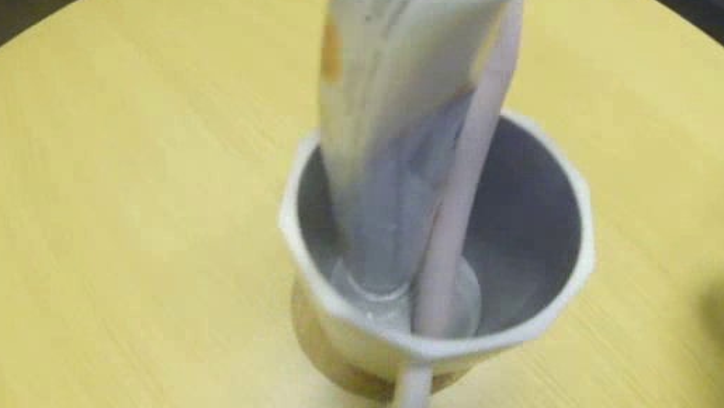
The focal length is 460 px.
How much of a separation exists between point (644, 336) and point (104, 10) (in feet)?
1.766

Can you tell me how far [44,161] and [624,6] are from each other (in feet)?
1.823

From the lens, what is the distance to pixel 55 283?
0.695 feet

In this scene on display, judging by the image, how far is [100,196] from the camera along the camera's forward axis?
0.791 ft

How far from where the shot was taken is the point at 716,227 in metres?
0.236

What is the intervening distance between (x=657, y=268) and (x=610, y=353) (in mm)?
69

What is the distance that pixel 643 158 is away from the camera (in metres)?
0.264

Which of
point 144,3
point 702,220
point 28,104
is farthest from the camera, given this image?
point 144,3

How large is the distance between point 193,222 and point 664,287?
268 mm

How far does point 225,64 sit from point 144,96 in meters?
0.063

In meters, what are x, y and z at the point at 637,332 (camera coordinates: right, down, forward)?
(0.149, 0.072, 0.199)

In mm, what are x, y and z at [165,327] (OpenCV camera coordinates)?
(-98, 66, 199)

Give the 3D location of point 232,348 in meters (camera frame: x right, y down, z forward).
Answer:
(-0.061, 0.075, 0.194)

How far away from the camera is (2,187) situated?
0.251 metres

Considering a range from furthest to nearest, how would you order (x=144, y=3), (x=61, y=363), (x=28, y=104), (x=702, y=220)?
(x=144, y=3) → (x=28, y=104) → (x=702, y=220) → (x=61, y=363)

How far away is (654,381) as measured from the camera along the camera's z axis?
0.184m

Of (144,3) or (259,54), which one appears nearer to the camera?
(259,54)

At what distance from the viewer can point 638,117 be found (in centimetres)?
28.6

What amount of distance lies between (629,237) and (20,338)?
0.364m

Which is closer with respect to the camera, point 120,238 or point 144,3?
point 120,238

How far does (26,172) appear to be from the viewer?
10.07 inches

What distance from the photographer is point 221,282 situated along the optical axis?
0.694 feet
